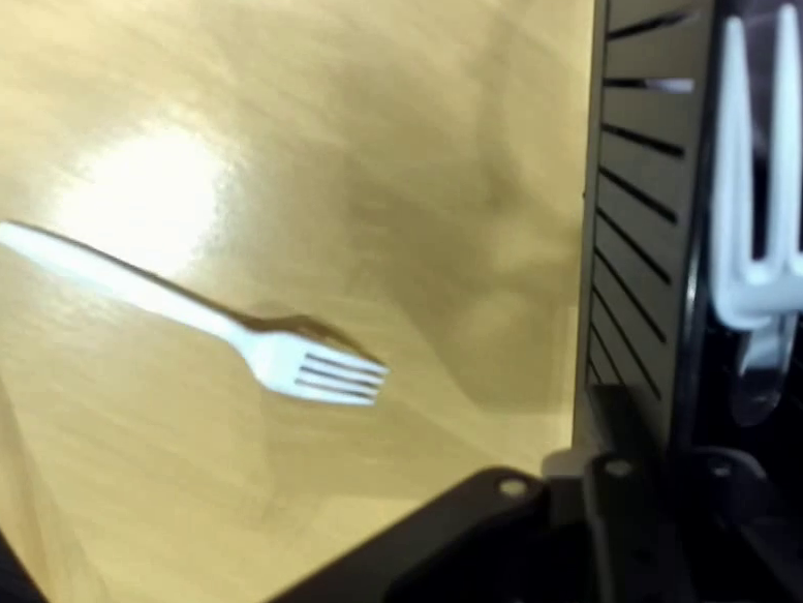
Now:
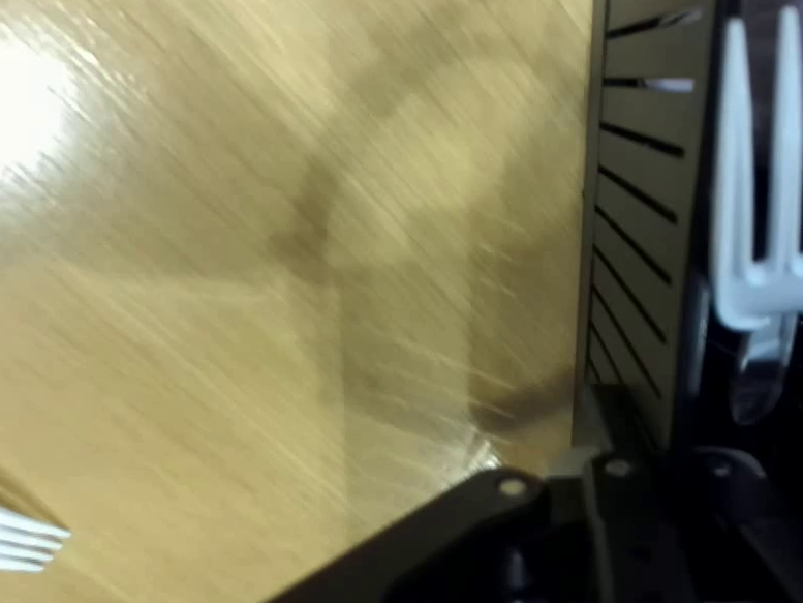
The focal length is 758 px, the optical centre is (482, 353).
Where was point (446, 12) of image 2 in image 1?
out of view
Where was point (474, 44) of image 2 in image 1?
out of view
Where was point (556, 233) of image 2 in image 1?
hidden
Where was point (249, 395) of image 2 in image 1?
[493, 229]
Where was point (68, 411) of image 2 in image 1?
[370, 270]
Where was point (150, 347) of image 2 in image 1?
[418, 206]
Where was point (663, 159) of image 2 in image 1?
moved
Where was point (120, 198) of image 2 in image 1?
[381, 96]
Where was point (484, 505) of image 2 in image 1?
on the gripper
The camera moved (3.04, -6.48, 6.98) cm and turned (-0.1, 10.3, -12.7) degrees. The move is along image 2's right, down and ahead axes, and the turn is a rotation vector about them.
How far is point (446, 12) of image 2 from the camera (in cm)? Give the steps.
Same point in image 1: out of view, so can't triangulate
Depth by eye ≈ 18.8 cm
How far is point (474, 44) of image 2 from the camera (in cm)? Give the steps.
Same point in image 1: out of view, so can't triangulate
Depth by eye ≈ 19.1 cm
